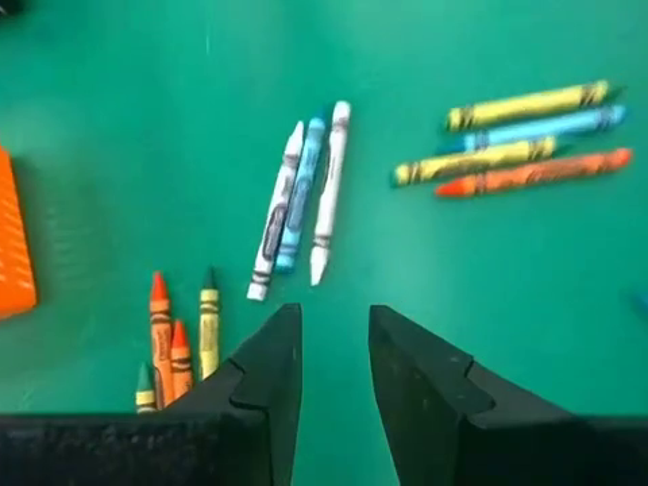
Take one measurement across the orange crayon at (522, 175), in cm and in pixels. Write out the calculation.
Physical size: about 9.3 cm
Opposite edges: (436, 190), (630, 158)
Apparent size = sqrt((630 - 436)^2 + (190 - 158)^2) = 197 px
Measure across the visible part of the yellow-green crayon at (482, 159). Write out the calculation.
Physical size: about 8.1 cm
Opposite edges: (392, 176), (557, 145)
Apparent size = sqrt((557 - 392)^2 + (176 - 145)^2) = 168 px
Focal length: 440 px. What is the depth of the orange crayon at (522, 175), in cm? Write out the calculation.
Distance from the camera = focal length * physical size / apparent size = 440 * 9.3 / 197 = 20.8 cm
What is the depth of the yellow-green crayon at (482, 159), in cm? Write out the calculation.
Distance from the camera = focal length * physical size / apparent size = 440 * 8.1 / 168 = 21.2 cm
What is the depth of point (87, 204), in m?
0.23
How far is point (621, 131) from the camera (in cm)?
21.6
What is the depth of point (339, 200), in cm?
22.0
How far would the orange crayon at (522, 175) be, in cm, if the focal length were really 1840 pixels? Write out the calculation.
Distance from the camera = focal length * physical size / apparent size = 1840 * 9.3 / 197 = 86.9 cm
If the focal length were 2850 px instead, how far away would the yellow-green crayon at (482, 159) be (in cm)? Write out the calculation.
Distance from the camera = focal length * physical size / apparent size = 2850 * 8.1 / 168 = 137.4 cm
